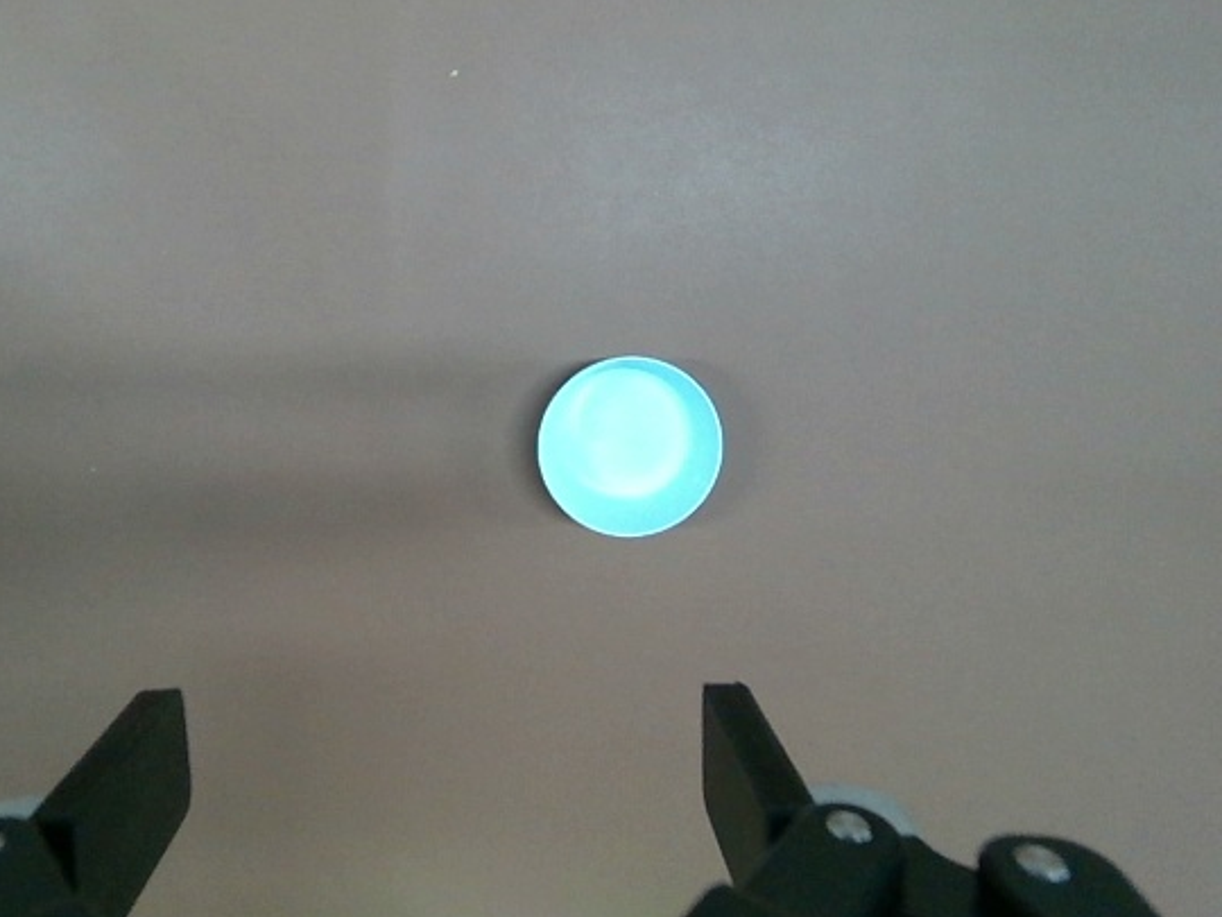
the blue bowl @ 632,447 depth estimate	61 centimeters
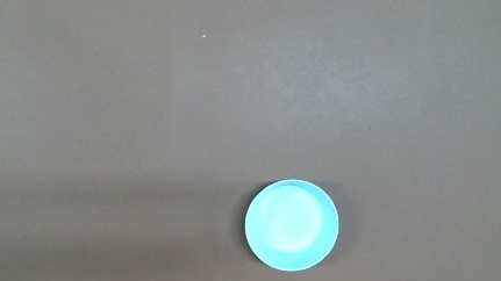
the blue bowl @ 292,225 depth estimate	61 centimeters
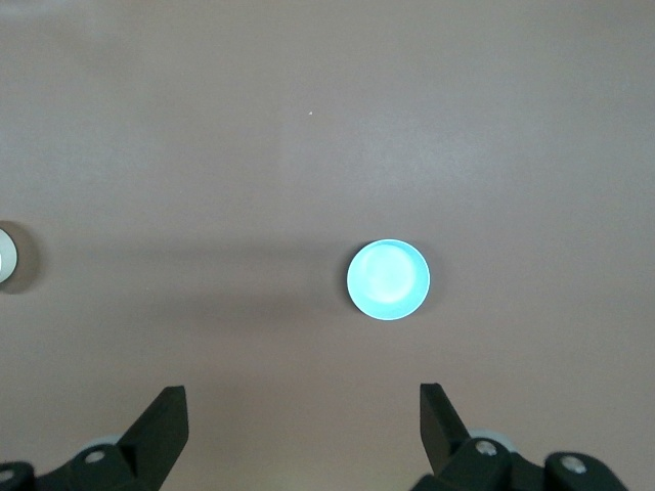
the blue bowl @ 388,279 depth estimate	61 centimeters
